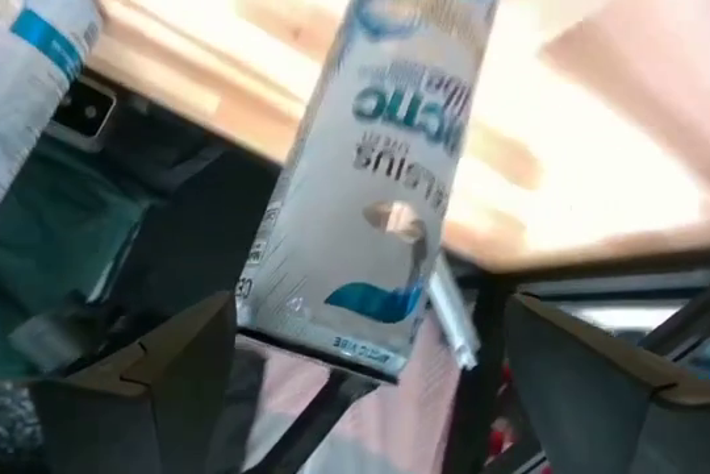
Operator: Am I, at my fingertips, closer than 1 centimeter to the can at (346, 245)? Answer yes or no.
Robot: no
